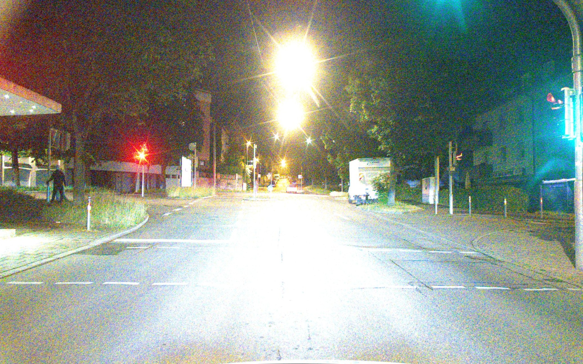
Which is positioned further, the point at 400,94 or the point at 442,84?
the point at 442,84

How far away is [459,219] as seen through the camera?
67.8 ft

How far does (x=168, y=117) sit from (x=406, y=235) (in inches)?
1568

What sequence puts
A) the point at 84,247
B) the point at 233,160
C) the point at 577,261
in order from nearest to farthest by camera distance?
the point at 577,261 < the point at 84,247 < the point at 233,160

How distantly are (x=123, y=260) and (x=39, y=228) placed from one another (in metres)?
6.08

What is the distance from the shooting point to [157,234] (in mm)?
14015

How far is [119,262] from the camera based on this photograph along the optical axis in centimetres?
925

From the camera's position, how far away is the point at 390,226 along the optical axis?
18.1m

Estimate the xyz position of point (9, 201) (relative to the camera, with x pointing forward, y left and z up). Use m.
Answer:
(24.08, 14.08, -1.05)

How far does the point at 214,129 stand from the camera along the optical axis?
68688 millimetres

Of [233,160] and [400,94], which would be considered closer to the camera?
[400,94]

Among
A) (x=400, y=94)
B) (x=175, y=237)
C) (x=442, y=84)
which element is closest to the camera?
(x=175, y=237)

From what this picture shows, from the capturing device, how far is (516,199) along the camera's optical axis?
27591 mm

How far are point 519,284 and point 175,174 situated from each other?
59.2m

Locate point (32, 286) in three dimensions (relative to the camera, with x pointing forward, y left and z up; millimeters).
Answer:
(7118, 3838, -1492)

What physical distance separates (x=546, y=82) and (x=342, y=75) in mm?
16231

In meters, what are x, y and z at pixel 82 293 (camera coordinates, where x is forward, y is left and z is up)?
(6.74, 2.94, -1.50)

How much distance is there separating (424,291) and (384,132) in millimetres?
20287

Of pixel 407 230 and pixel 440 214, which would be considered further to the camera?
pixel 440 214

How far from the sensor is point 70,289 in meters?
6.86

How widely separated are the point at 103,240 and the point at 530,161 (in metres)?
34.1

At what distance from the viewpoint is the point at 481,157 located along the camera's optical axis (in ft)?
154

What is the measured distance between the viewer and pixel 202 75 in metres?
22.8
